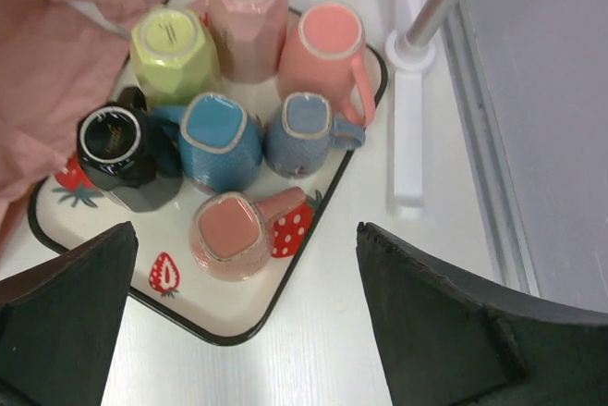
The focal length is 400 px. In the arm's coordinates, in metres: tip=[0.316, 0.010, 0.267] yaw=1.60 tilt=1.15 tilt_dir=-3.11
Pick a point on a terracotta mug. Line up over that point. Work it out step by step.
Terracotta mug: at (231, 234)
Going straight down, the gripper lands at: (246, 262)
Error right in the picture ≈ -0.010 m
Error up in the picture ≈ 0.019 m
Picture right, in the arm's axes = (cos(yaw), sin(yaw)) = (cos(1.60), sin(1.60)) = (-0.029, 1.000)
Picture up, in the arm's axes = (-sin(yaw), cos(yaw)) = (-1.000, -0.029)
Move = error right × picture right + error up × picture up = -0.010 × (-0.029, 1.000) + 0.019 × (-1.000, -0.029) = (-0.019, -0.011) m
Target = tip + move = (0.316, 0.010) + (-0.019, -0.011) = (0.297, -0.001) m
Distance to move = √((-0.019)² + (-0.011)²) = 0.022 m
Already lined up (within 0.02 m)? 0.022 ≥ 0.02, so no
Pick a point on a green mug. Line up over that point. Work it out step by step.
Green mug: at (169, 45)
Going straight down, the gripper lands at: (246, 262)
Error right in the picture ≈ -0.064 m
Error up in the picture ≈ 0.176 m
Picture right, in the arm's axes = (cos(yaw), sin(yaw)) = (cos(1.60), sin(1.60)) = (-0.029, 1.000)
Picture up, in the arm's axes = (-sin(yaw), cos(yaw)) = (-1.000, -0.029)
Move = error right × picture right + error up × picture up = -0.064 × (-0.029, 1.000) + 0.176 × (-1.000, -0.029) = (-0.174, -0.069) m
Target = tip + move = (0.316, 0.010) + (-0.174, -0.069) = (0.142, -0.059) m
Distance to move = √((-0.174)² + (-0.069)²) = 0.187 m
Already lined up (within 0.02 m)? 0.187 ≥ 0.02, so no
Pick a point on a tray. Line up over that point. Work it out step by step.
Tray: at (166, 228)
Going straight down, the gripper lands at: (246, 262)
Error right in the picture ≈ -0.081 m
Error up in the picture ≈ 0.039 m
Picture right, in the arm's axes = (cos(yaw), sin(yaw)) = (cos(1.60), sin(1.60)) = (-0.029, 1.000)
Picture up, in the arm's axes = (-sin(yaw), cos(yaw)) = (-1.000, -0.029)
Move = error right × picture right + error up × picture up = -0.081 × (-0.029, 1.000) + 0.039 × (-1.000, -0.029) = (-0.037, -0.082) m
Target = tip + move = (0.316, 0.010) + (-0.037, -0.082) = (0.279, -0.072) m
Distance to move = √((-0.037)² + (-0.082)²) = 0.090 m
Already lined up (within 0.02 m)? 0.090 ≥ 0.02, so no
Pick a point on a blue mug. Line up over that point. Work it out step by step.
Blue mug: at (217, 139)
Going straight down, the gripper lands at: (246, 262)
Error right in the picture ≈ -0.023 m
Error up in the picture ≈ 0.096 m
Picture right, in the arm's axes = (cos(yaw), sin(yaw)) = (cos(1.60), sin(1.60)) = (-0.029, 1.000)
Picture up, in the arm's axes = (-sin(yaw), cos(yaw)) = (-1.000, -0.029)
Move = error right × picture right + error up × picture up = -0.023 × (-0.029, 1.000) + 0.096 × (-1.000, -0.029) = (-0.095, -0.026) m
Target = tip + move = (0.316, 0.010) + (-0.095, -0.026) = (0.221, -0.016) m
Distance to move = √((-0.095)² + (-0.026)²) = 0.098 m
Already lined up (within 0.02 m)? 0.098 ≥ 0.02, so no
